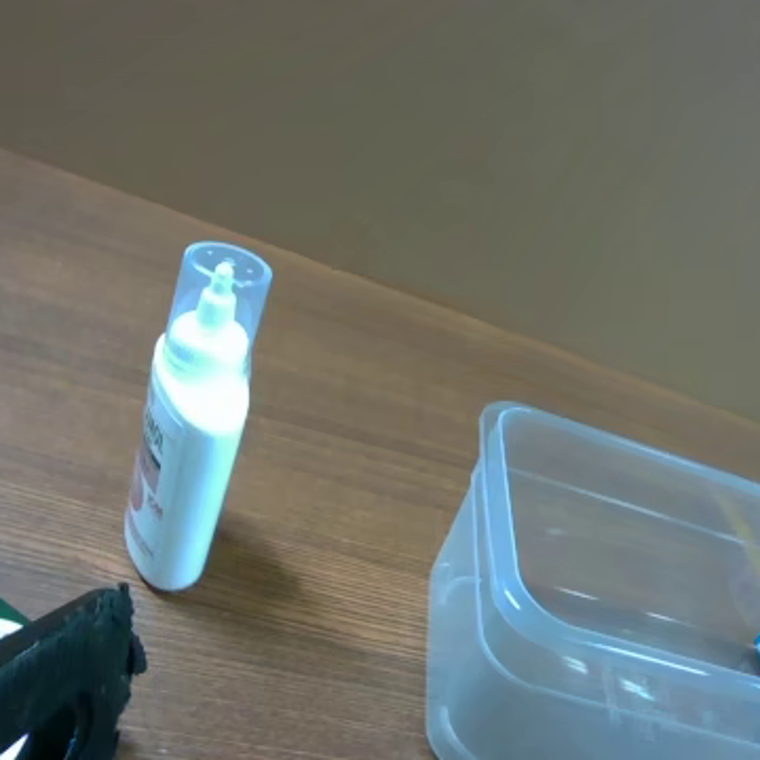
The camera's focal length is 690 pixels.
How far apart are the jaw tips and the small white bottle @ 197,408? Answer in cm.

17.0

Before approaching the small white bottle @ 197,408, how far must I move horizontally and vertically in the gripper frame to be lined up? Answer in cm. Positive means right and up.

[-9.3, -4.0]

